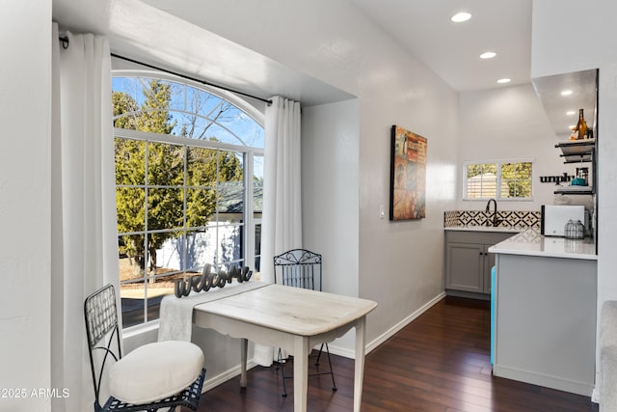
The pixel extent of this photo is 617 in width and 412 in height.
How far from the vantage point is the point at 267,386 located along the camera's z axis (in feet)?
9.14

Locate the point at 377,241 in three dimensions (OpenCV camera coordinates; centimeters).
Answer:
(64, 33, 359)

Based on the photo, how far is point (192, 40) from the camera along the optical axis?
6.97 ft

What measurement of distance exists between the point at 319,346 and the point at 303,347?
1726 millimetres

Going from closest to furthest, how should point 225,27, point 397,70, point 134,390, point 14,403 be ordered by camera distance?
1. point 14,403
2. point 134,390
3. point 225,27
4. point 397,70

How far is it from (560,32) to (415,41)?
54.7 inches

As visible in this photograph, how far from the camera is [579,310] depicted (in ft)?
8.93

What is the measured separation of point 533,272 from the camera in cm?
288

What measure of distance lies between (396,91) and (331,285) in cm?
205

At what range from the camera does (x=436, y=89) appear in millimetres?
4949

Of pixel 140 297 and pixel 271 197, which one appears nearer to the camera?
pixel 140 297

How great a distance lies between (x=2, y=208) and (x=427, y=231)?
4.30 meters

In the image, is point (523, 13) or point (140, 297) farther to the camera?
point (523, 13)

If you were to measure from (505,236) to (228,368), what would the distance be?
12.8 feet

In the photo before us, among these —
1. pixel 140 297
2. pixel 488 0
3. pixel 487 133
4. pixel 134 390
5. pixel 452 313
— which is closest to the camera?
pixel 134 390

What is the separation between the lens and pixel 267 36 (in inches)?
93.4

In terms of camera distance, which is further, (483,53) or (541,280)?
(483,53)

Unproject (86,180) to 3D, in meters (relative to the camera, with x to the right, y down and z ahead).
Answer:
(-1.12, -0.13, 1.93)

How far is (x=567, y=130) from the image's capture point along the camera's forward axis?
485cm

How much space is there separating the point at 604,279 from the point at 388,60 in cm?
254

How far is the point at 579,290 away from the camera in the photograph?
2.71m

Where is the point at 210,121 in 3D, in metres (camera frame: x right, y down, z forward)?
(-0.74, -0.65, 2.92)

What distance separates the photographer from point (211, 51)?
90.0 inches
